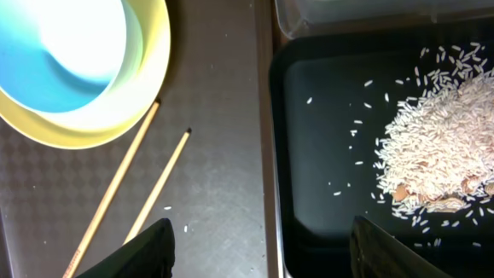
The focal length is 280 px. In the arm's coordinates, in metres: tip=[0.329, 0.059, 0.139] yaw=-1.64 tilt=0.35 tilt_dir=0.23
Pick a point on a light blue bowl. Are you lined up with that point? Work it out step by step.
Light blue bowl: pixel (32, 78)
Where the gripper would land: (275, 169)
Offset right in the image ≈ -0.201 m
Offset up in the image ≈ 0.072 m
Image right, in the arm's axes = (cos(yaw), sin(yaw)) = (cos(-1.64), sin(-1.64)) = (-0.069, -0.998)
Image up, in the arm's axes = (-sin(yaw), cos(yaw)) = (0.998, -0.069)
Move = offset right × image right + offset up × image up = -0.201 × (-0.069, -0.998) + 0.072 × (0.998, -0.069) = (0.086, 0.196) m
Goal = tip + move = (0.329, 0.059) + (0.086, 0.196) = (0.415, 0.255) m
Distance to move = √(0.086² + 0.196²) = 0.214 m
Lined up (within 0.02 m)? 0.214 ≥ 0.02, so no
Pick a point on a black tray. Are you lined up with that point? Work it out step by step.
Black tray: pixel (322, 67)
Where the gripper would land: (275, 169)
Offset right in the image ≈ 0.037 m
Offset up in the image ≈ 0.082 m
Image right, in the arm's axes = (cos(yaw), sin(yaw)) = (cos(-1.64), sin(-1.64)) = (-0.069, -0.998)
Image up, in the arm's axes = (-sin(yaw), cos(yaw)) = (0.998, -0.069)
Move = offset right × image right + offset up × image up = 0.037 × (-0.069, -0.998) + 0.082 × (0.998, -0.069) = (0.079, -0.043) m
Goal = tip + move = (0.329, 0.059) + (0.079, -0.043) = (0.408, 0.016) m
Distance to move = √(0.079² + (-0.043)²) = 0.090 m
Lined up (within 0.02 m)? 0.090 ≥ 0.02, so no
